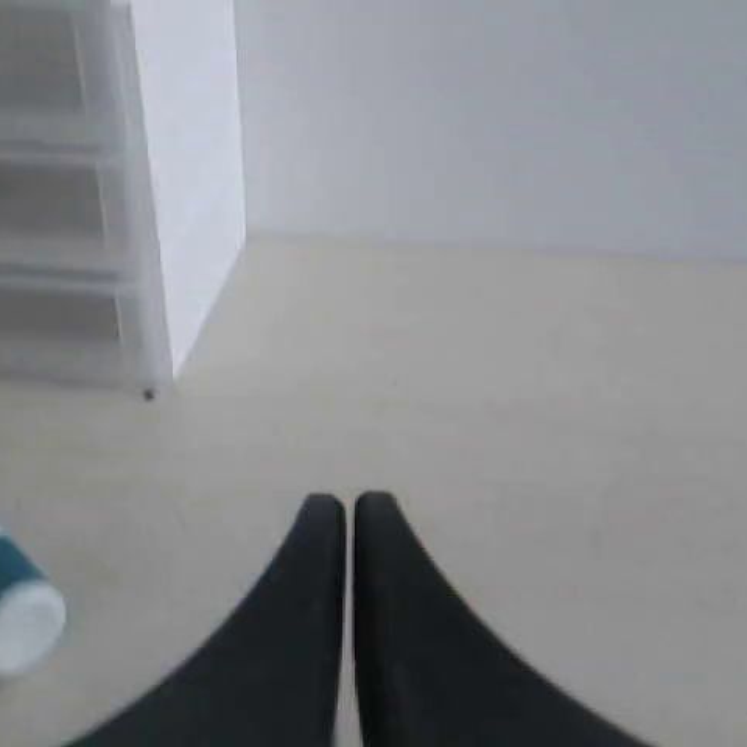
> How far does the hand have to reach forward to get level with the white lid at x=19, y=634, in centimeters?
15.5
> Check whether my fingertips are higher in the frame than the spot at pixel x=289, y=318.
no
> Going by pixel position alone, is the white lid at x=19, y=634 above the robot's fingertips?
no
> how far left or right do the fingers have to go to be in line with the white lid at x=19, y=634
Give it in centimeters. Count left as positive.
13.6
